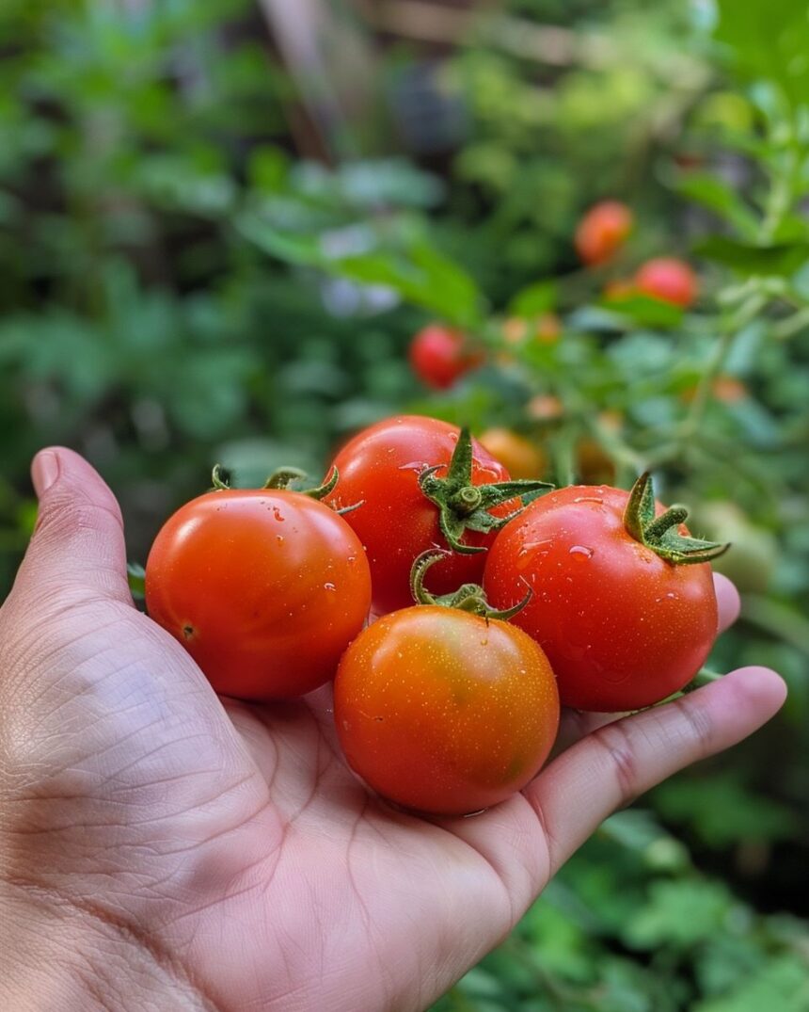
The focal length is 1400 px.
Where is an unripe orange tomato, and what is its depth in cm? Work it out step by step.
Position in the image: (603, 232)
Edges: (582, 260), (622, 203)
Size in the image = √((622 - 582)² + (260 - 203)²) = 70 px
True size ≈ 4.0 cm
Distance from the camera = focal length · true size / size in the image = 1400 · 4.0 / 70 = 80.0 cm
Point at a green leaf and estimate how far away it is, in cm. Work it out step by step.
Position in the image: (382, 269)
Edges: (237, 227), (482, 299)
Size in the image = √((482 - 237)² + (299 - 227)²) = 255 px
True size ≈ 10.1 cm
Distance from the camera = focal length · true size / size in the image = 1400 · 10.1 / 255 = 55.5 cm
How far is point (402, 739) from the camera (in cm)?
35.9
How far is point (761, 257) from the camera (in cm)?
46.7
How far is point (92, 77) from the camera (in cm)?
80.3
